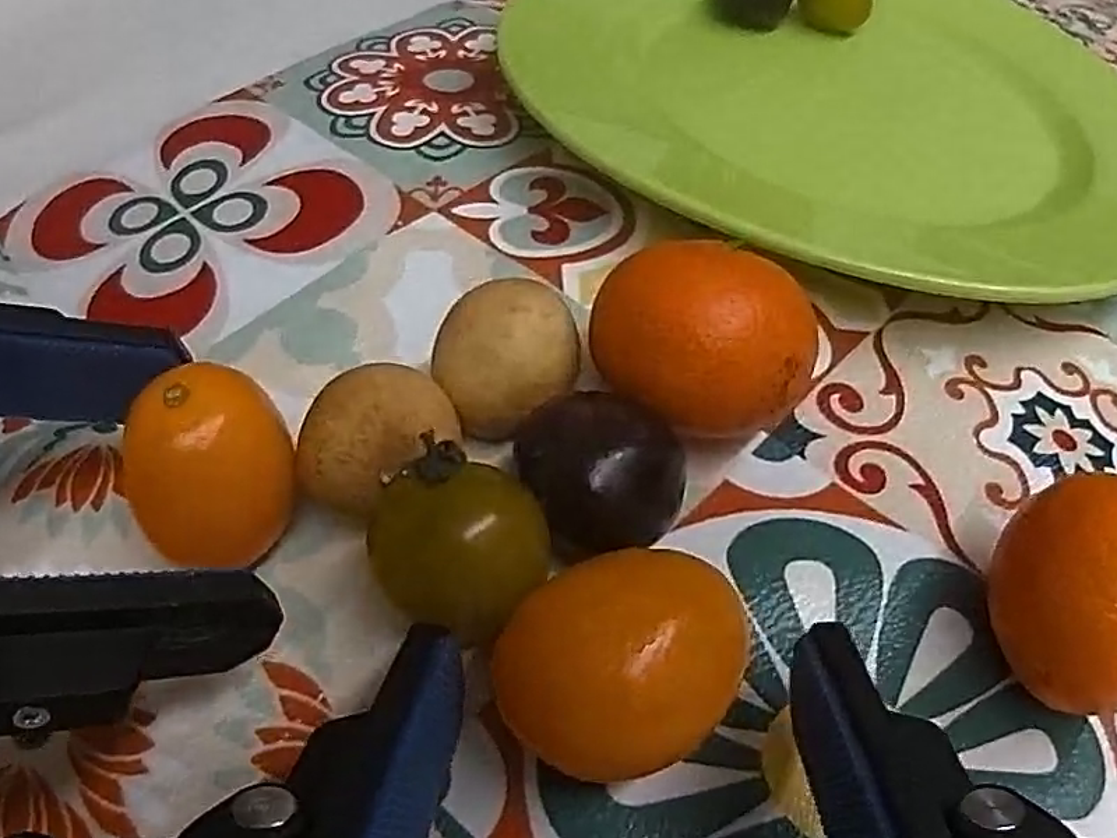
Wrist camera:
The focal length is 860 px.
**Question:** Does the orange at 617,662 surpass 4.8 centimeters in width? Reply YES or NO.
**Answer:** NO.

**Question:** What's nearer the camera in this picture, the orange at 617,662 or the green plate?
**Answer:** the orange

